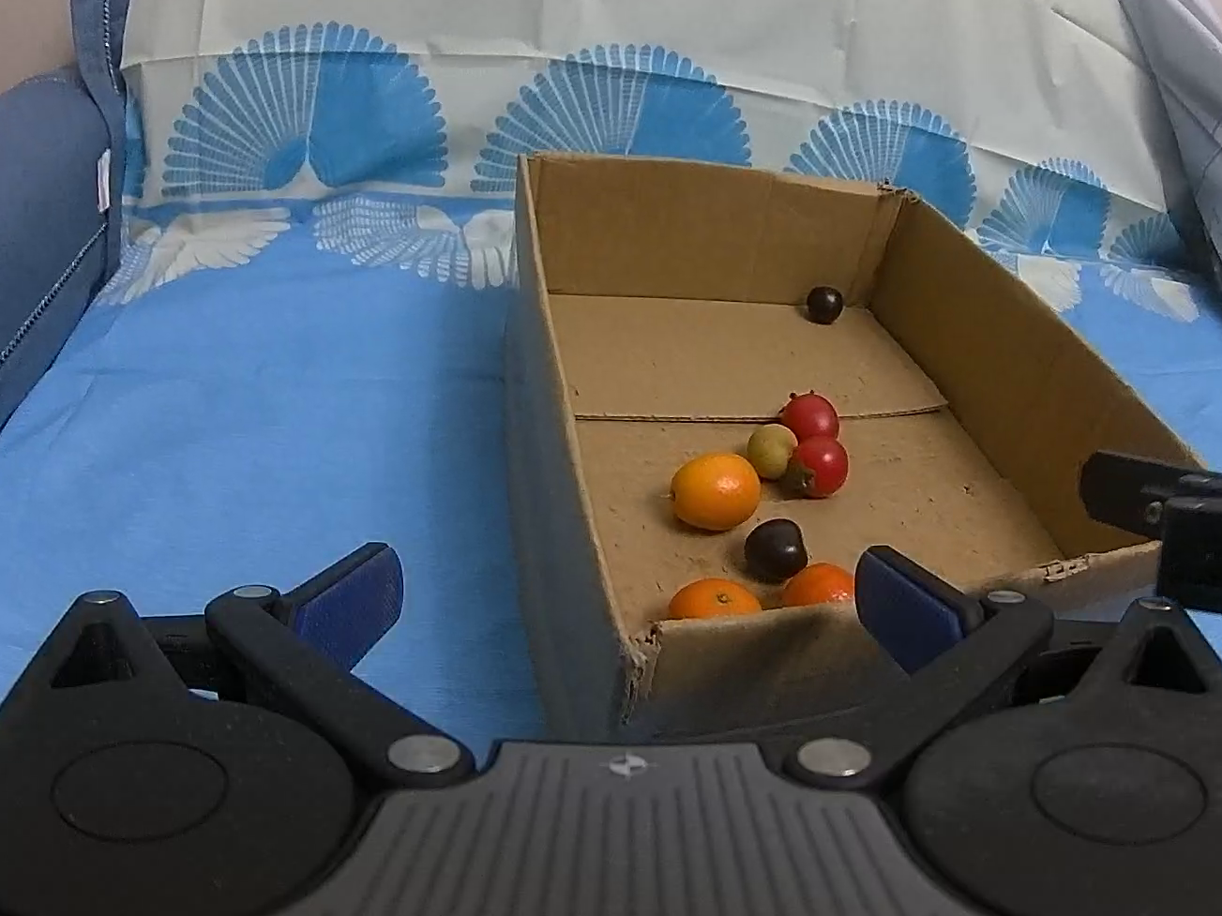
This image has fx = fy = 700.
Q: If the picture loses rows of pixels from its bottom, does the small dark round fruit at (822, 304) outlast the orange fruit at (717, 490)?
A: yes
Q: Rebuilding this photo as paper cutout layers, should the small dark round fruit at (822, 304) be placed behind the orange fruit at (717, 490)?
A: yes
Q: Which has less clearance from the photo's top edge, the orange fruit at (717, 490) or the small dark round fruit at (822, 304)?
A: the small dark round fruit
